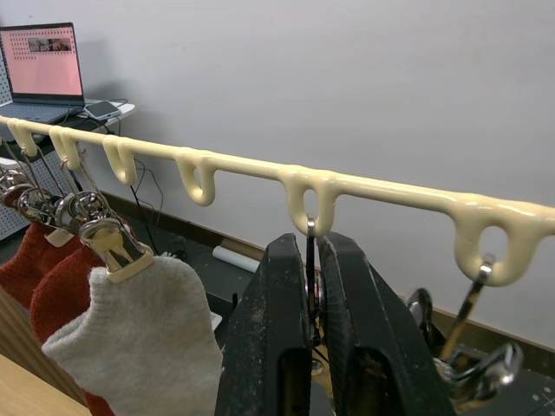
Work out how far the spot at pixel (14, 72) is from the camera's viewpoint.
40.3 inches
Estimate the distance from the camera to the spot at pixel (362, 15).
25.8 inches
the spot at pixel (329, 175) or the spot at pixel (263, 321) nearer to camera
the spot at pixel (263, 321)
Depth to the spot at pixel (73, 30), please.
36.0 inches
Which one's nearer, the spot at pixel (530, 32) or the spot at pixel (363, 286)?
the spot at pixel (363, 286)
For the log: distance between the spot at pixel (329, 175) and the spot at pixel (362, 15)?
27.1 inches
